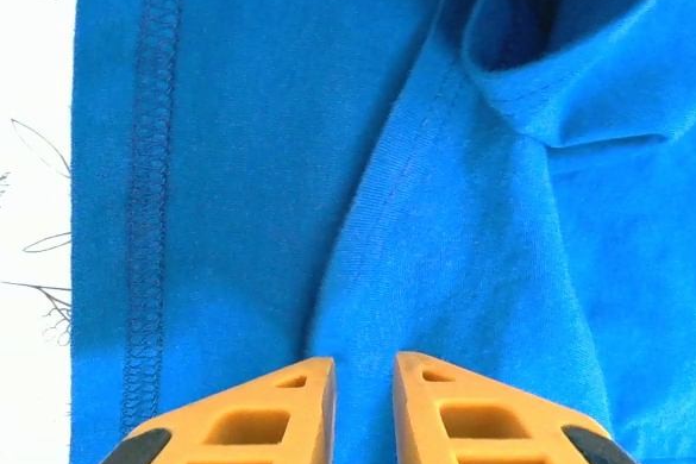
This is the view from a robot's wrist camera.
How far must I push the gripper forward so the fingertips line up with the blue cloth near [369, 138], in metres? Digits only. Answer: 0.036
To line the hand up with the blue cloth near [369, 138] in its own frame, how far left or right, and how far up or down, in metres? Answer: right 0.001, up 0.038
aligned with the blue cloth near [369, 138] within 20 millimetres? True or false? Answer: false
